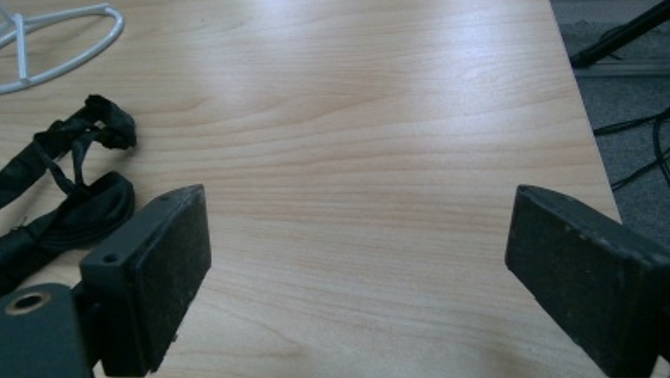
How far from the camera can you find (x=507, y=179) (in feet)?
0.51

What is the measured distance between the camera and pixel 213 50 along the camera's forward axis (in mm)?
266

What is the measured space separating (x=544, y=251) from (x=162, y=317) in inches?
3.18

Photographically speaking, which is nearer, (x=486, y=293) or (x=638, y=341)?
(x=638, y=341)

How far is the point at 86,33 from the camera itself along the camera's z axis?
32.8 cm

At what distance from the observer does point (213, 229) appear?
0.16 meters

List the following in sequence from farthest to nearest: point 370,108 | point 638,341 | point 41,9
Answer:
point 41,9, point 370,108, point 638,341

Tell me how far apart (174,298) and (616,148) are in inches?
51.99

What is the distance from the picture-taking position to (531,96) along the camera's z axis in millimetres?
183

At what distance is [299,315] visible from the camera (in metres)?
0.13

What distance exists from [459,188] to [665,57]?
1.53m

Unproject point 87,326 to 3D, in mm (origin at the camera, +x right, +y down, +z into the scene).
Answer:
(-41, 23, 60)

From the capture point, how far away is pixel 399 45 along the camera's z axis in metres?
0.23

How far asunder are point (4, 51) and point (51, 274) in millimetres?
299

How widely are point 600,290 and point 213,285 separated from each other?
12.3cm

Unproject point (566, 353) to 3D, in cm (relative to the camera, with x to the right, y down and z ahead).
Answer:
(6.9, 4.9, 11.2)

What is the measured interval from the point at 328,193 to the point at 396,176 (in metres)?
0.03

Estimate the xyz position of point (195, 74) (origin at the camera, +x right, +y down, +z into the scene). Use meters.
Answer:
(-0.095, -0.078, 0.248)

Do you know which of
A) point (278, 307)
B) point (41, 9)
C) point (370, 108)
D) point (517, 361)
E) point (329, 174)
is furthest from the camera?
point (41, 9)

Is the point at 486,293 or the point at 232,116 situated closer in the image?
the point at 486,293

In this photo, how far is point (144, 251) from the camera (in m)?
0.07

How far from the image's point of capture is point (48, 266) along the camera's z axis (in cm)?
15.9

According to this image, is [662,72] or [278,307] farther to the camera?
[662,72]
